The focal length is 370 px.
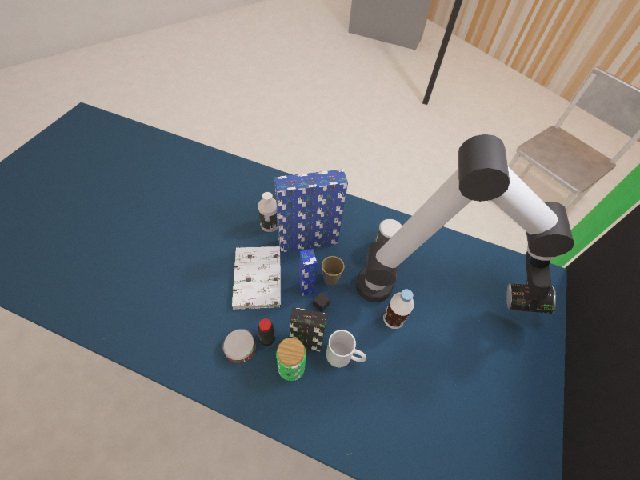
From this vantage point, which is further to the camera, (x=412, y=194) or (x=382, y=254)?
(x=412, y=194)

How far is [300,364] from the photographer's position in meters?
0.88

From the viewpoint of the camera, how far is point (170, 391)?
5.808 feet

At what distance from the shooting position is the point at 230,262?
115.9 centimetres

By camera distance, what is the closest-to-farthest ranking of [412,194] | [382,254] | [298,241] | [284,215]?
[382,254], [284,215], [298,241], [412,194]

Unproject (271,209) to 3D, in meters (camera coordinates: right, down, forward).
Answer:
(-0.150, -0.095, 1.151)

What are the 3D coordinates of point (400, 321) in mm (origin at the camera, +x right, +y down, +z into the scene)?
(220, 223, 1019)

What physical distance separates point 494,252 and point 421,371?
50.0 centimetres

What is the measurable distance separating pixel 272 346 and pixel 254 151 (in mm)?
1998

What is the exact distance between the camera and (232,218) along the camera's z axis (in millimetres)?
1258

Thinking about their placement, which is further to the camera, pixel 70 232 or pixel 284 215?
pixel 70 232

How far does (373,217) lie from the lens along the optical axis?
4.252 ft

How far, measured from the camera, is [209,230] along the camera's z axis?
1226mm

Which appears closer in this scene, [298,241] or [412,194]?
[298,241]

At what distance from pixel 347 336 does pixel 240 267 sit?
15.31 inches

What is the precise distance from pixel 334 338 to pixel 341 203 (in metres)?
0.37

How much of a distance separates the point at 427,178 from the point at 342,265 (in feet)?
5.94

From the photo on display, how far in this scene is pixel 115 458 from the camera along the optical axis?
1.60 meters

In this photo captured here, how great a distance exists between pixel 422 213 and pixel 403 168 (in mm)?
2009

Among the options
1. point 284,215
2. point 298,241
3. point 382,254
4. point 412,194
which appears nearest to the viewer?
point 382,254

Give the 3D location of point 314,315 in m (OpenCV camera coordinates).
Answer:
(-0.012, 0.181, 0.888)

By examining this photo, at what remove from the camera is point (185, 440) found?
165.8 cm

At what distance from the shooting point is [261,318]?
106.0cm
